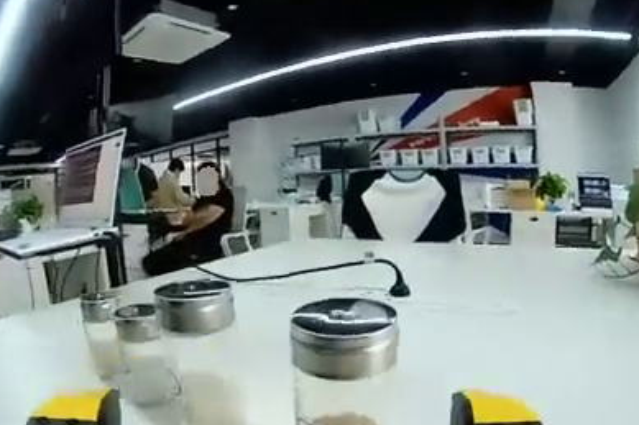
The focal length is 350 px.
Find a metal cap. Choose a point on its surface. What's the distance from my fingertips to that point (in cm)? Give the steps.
Where the fingertips would meet: at (313, 380), depth ≈ 12.8 cm
Metal cap: at (345, 338), depth ≈ 14.7 cm
Ahead = object depth − fingertip depth = 14.7 − 12.8 = 1.9 cm
Right of the fingertips ≈ 1.6 cm
Down from the fingertips ≈ -1.2 cm
Total distance = √(ahead² + right² + down²) = √(1.9² + 1.6² + (-1.2)²) = 2.8 cm
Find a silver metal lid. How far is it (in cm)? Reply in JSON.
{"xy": [137, 319], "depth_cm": 26.1}
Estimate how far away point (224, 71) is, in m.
4.345
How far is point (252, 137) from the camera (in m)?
5.549
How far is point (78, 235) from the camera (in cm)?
68.3
